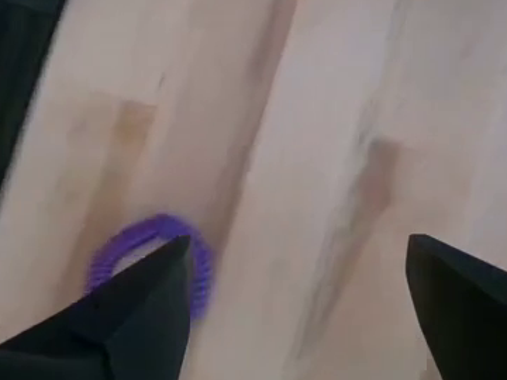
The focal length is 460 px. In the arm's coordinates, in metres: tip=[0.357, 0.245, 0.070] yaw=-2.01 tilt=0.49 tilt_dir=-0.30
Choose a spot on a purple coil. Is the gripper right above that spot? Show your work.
Purple coil: pixel (162, 227)
Spot straight below the gripper: (307, 243)
Gap right in the image ≈ -0.057 m
Gap up in the image ≈ 0.006 m
Image right, in the arm's axes = (cos(yaw), sin(yaw)) = (cos(-2.01), sin(-2.01)) = (-0.425, -0.905)
Image up, in the arm's axes = (-sin(yaw), cos(yaw)) = (0.905, -0.425)
Move = gap right × image right + gap up × image up = -0.057 × (-0.425, -0.905) + 0.006 × (0.905, -0.425) = (0.030, 0.049) m
New position = tip + move = (0.357, 0.245) + (0.030, 0.049) = (0.387, 0.294) m
Distance to move = √(0.030² + 0.049²) = 0.057 m
Lined up (within 0.02 m)? 0.057 ≥ 0.02, so no
